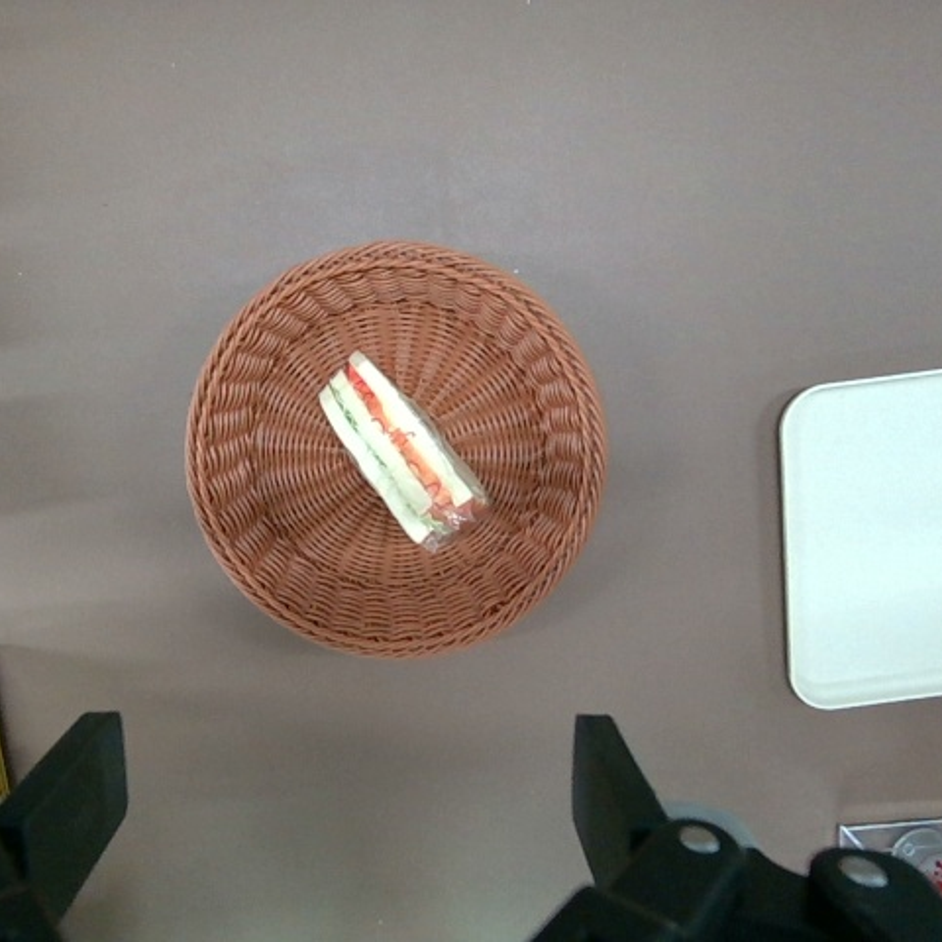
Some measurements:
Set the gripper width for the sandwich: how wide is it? about 0.054 m
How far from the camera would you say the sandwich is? about 0.479 m
